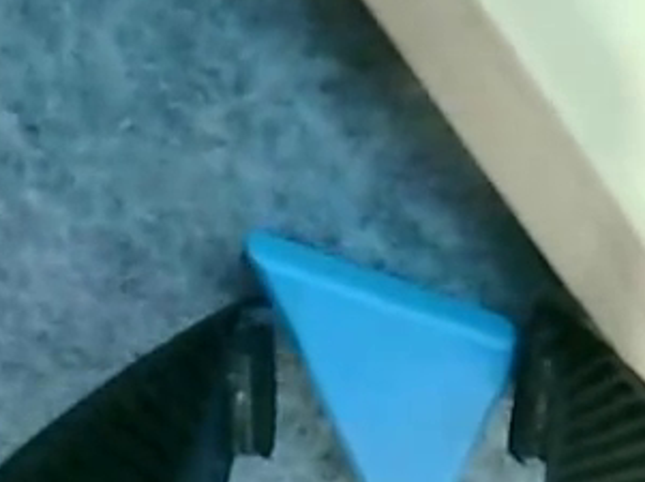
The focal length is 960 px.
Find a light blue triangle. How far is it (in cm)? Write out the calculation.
Position in the image: (386, 373)
Opposite edges: (324, 402), (497, 315)
Size in the image = √((497 - 324)² + (402 - 315)²) = 194 px
True size ≈ 2.3 cm
Distance = focal length × true size / size in the image = 960 × 2.3 / 194 = 11.4 cm
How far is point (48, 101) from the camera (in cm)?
11.3
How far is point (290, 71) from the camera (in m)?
0.111
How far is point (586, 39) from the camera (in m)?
0.107
